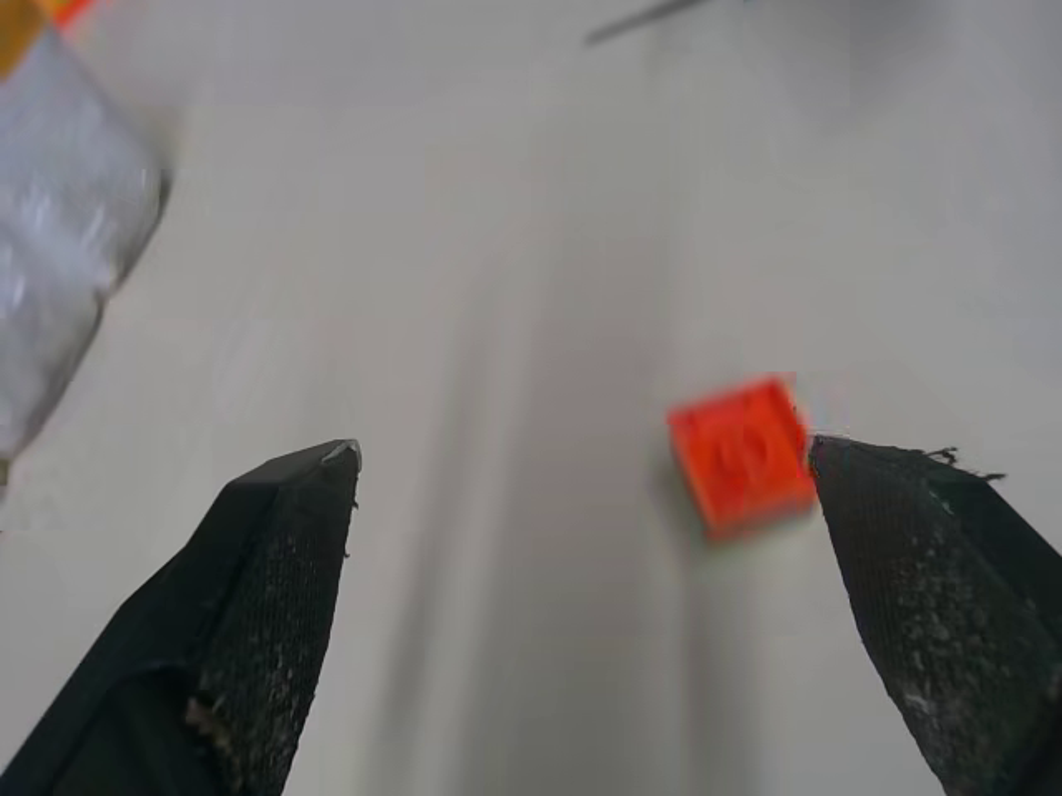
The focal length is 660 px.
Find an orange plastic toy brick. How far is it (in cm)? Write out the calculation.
Pixel: (739, 440)
Edge pixels: (723, 396), (771, 518)
Size in the image = √((771 - 723)² + (518 - 396)²) = 131 px
Real size ≈ 3.3 cm
Distance from the camera = focal length · real size / size in the image = 660 · 3.3 / 131 = 16.6 cm
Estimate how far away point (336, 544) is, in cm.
9.1
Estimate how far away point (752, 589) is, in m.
0.182
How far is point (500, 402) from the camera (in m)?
0.227
